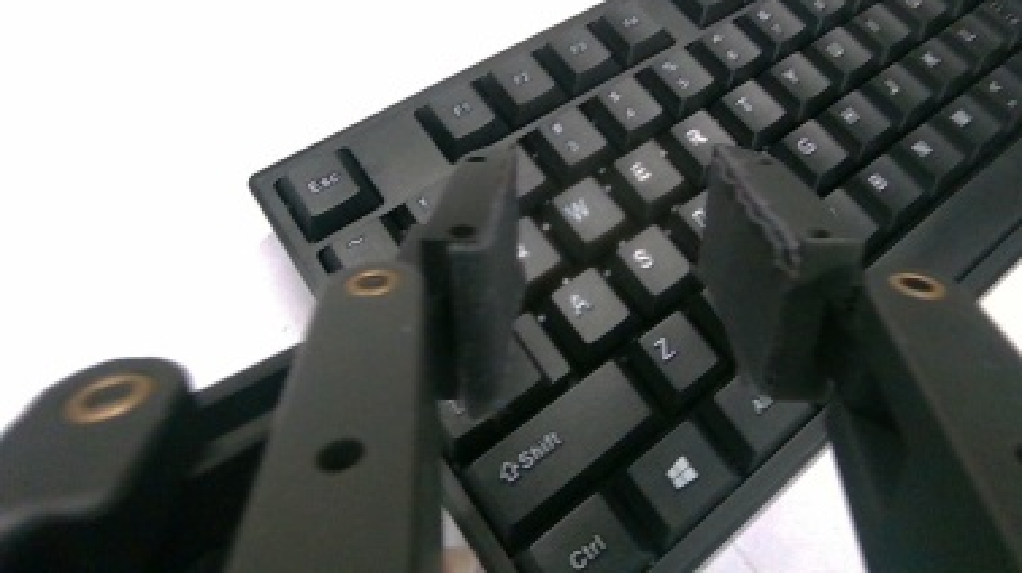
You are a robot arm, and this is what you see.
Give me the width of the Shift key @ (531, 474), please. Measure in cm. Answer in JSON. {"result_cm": 1.6}
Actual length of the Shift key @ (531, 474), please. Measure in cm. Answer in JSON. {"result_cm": 3.7}
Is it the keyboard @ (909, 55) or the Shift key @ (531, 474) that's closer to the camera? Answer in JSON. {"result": "Shift key"}
